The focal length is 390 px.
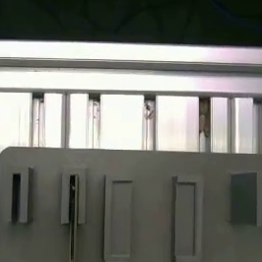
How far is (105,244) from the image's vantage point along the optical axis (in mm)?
249

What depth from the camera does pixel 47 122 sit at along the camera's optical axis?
0.900ft

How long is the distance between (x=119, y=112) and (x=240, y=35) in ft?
3.364

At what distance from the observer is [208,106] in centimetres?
29.5

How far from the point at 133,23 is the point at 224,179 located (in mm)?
962

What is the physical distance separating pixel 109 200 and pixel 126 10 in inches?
39.48

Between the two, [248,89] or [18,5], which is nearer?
[248,89]

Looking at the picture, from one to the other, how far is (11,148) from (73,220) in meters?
0.068

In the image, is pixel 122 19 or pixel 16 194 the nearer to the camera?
pixel 16 194

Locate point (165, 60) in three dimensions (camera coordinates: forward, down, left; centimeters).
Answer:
(29.1, -5.0, -2.4)

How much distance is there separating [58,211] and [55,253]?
0.029m

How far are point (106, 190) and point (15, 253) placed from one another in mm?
76

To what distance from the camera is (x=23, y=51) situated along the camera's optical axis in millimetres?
277

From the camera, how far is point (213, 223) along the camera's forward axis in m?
0.272

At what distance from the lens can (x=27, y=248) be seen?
0.825 ft

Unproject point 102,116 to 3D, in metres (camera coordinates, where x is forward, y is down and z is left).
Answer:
(0.280, -0.010, 0.021)

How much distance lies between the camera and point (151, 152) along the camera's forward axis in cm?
27.3

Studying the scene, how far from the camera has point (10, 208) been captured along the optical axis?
0.233 meters

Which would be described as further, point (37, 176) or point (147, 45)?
point (147, 45)

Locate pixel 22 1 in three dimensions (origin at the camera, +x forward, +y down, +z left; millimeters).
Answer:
(1139, -372, 315)

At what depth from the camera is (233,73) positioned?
300mm

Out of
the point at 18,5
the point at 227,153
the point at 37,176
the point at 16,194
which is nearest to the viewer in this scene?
the point at 16,194

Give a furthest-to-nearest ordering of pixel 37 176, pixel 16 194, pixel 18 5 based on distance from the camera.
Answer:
pixel 18 5 > pixel 37 176 > pixel 16 194
